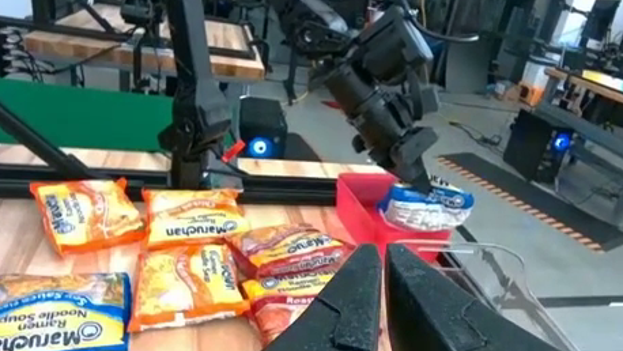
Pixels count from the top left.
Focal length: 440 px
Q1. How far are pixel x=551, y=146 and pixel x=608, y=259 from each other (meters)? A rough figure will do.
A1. roughly 1.1 m

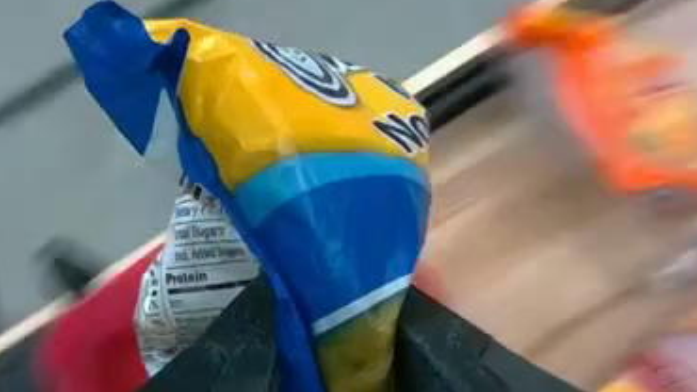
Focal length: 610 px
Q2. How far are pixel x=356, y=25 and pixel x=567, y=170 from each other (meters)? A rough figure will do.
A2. roughly 1.2 m

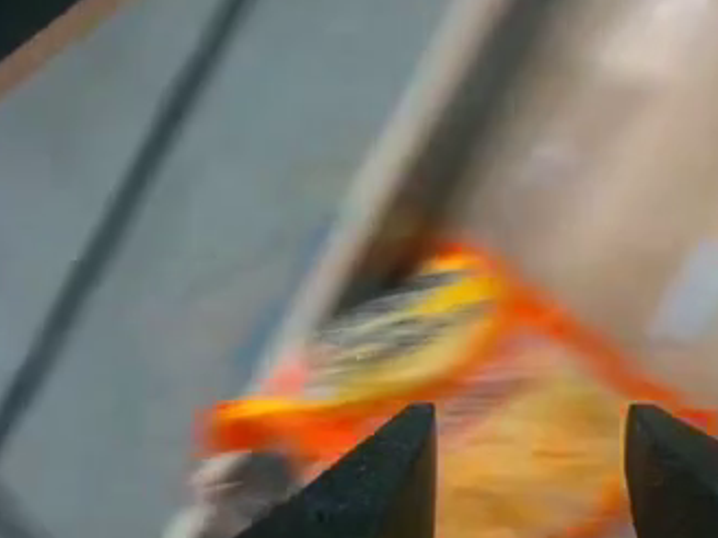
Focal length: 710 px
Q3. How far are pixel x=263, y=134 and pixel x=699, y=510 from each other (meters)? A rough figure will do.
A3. roughly 1.4 m

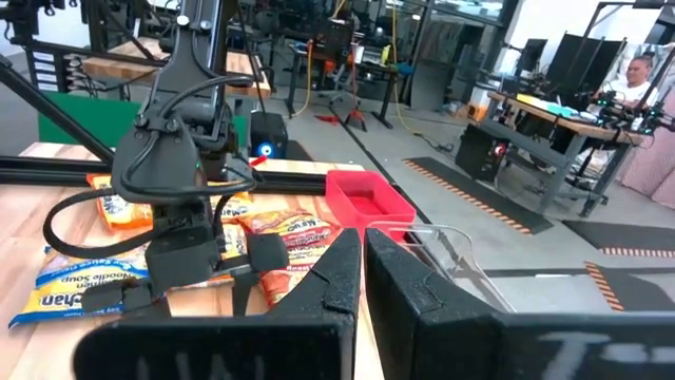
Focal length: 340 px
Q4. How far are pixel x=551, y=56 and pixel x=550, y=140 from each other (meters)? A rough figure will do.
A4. roughly 1.4 m

